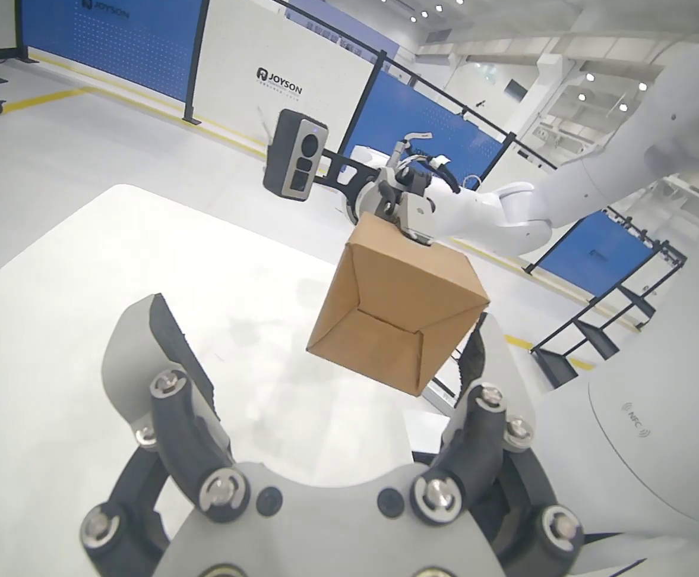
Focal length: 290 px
### Range to the surface at (519,147)?
A) 10ft
B) 2ft
C) 6ft
D) 3ft
A)

### which of the surface at (230,132) and the surface at (399,28) does the camera see from farther away
A) the surface at (399,28)
B) the surface at (230,132)
A)

### Range to the surface at (315,240)?
A) 4ft
B) 11ft
C) 6ft
D) 2ft
C)

### Is the camera closer to the surface at (205,269) than to the surface at (372,322)?
A) Yes
B) No
B)

### Say the depth of the surface at (552,128).
A) 14ft
B) 30ft
A)

### Kindly provide the distance between the surface at (315,240) and the surface at (230,132).
A) 9ft
B) 3ft
C) 14ft
D) 5ft
D)

